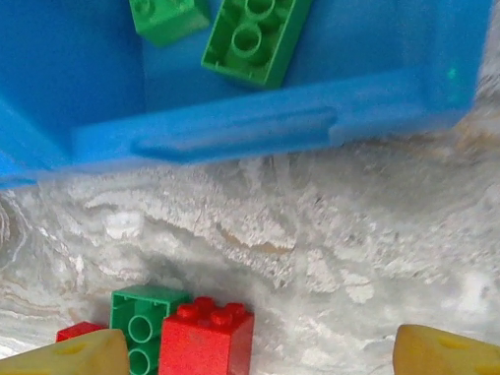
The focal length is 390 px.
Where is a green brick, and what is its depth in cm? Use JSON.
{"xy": [142, 358], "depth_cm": 18.1}
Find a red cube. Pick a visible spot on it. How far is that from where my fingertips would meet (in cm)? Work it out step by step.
Where the fingertips would meet: pixel (261, 346), depth: about 9.3 cm
Red cube: pixel (205, 358), depth: about 15.8 cm
Ahead = object depth - fingertip depth = 15.8 - 9.3 = 6.5 cm
Right of the fingertips: about -2.3 cm
Down from the fingertips: about 3.0 cm
Straight-line distance = sqrt(ahead^2 + right^2 + down^2) = sqrt(6.5^2 + (-2.3)^2 + 3.0^2) = 7.5 cm
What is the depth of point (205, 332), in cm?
15.8
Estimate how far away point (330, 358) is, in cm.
17.3
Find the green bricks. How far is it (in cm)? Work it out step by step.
Position in the image: (262, 14)
Edges: (223, 2), (301, 30)
Size in the image = sqrt((301 - 223)^2 + (30 - 2)^2) = 83 px
Physical size: about 3.6 cm
Distance from the camera = focal length * physical size / size in the image = 390 * 3.6 / 83 = 16.9 cm
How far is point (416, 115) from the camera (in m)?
0.111
